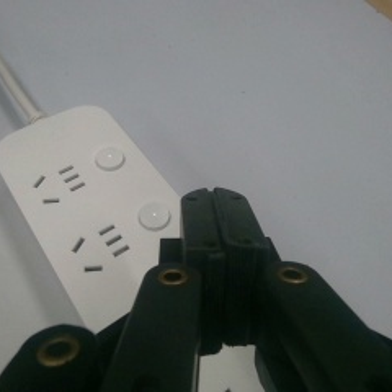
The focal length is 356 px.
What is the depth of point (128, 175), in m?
0.182
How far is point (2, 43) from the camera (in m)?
0.286
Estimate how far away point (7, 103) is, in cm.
24.9
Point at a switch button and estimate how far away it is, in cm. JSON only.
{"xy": [154, 216], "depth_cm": 16.7}
